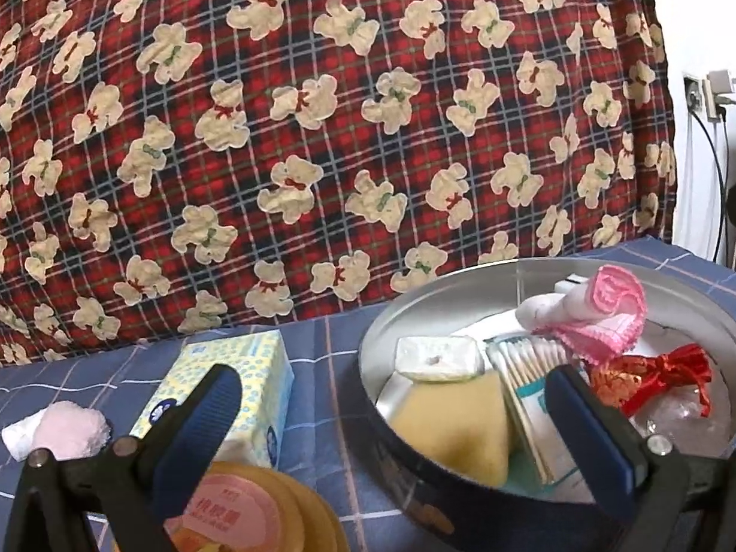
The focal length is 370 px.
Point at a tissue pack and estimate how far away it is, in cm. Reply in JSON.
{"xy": [261, 386], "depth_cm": 22.1}
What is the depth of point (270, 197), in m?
0.380
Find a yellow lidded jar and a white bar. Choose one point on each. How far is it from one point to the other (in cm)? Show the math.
Yellow lidded jar: at (247, 531), depth ≈ 11.4 cm
White bar: at (439, 358), depth ≈ 21.4 cm
Offset across the image ≈ 10.4 cm
Depth offset = 21.4 - 11.4 = 10.0 cm
Distance = √(offset across the image² + depth offset²) = √(10.4² + 10.0²) = 14.4 cm
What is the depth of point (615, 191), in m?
0.498
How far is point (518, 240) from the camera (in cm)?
48.2
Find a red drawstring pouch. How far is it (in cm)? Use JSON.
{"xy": [648, 375], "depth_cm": 17.6}
